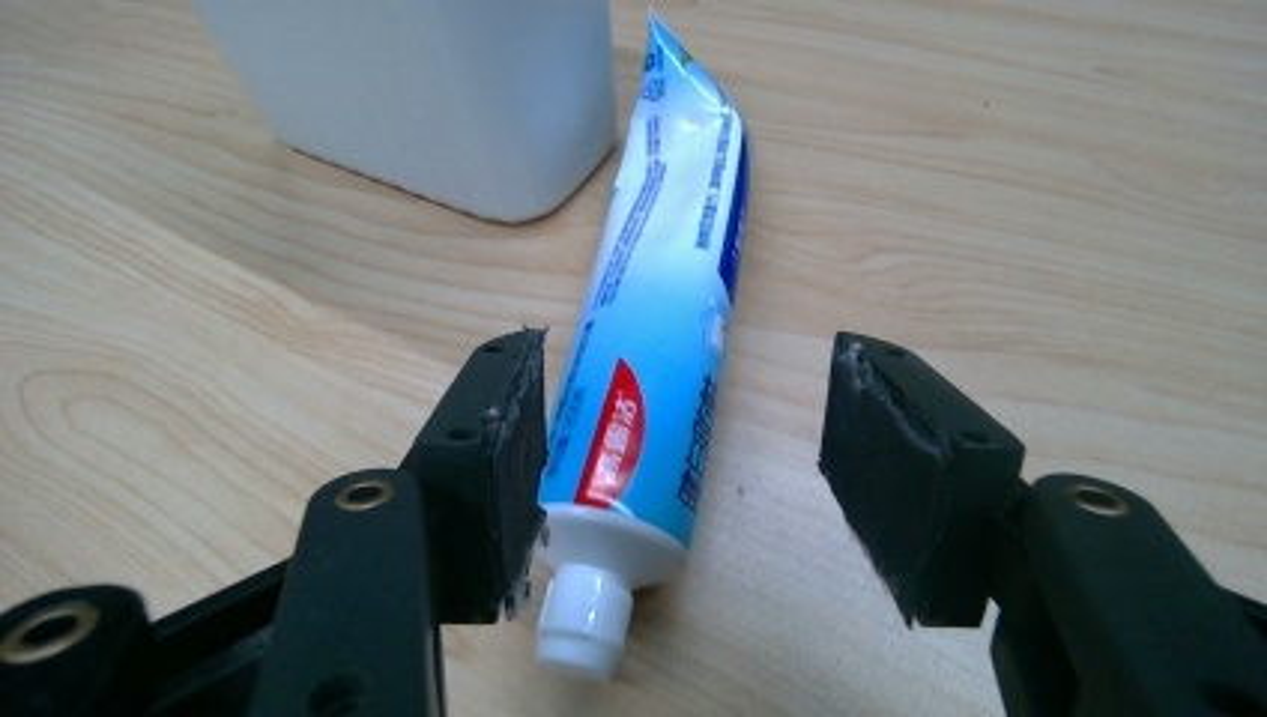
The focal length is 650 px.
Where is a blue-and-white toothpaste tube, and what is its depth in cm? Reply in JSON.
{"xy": [623, 482], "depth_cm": 12.9}
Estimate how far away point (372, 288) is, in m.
0.22
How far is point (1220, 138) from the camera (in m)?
0.23
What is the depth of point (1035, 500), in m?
0.07
